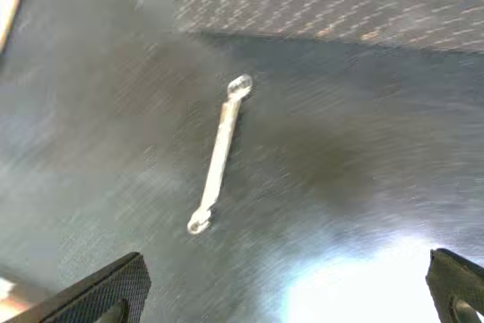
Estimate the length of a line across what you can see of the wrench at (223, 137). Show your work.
True span: about 20.8 cm
Edges: (194, 233), (243, 75)
Apparent span = sqrt((243 - 194)^2 + (233 - 75)^2) = 165 px
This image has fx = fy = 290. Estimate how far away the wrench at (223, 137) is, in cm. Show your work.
Depth = focal length * true span / apparent span = 290 * 20.8 / 165 = 36.6 cm
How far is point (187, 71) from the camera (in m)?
0.399
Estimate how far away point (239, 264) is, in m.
0.328
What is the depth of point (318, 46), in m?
0.359
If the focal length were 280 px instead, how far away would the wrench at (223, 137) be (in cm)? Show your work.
Depth = focal length * true span / apparent span = 280 * 20.8 / 165 = 35.3 cm
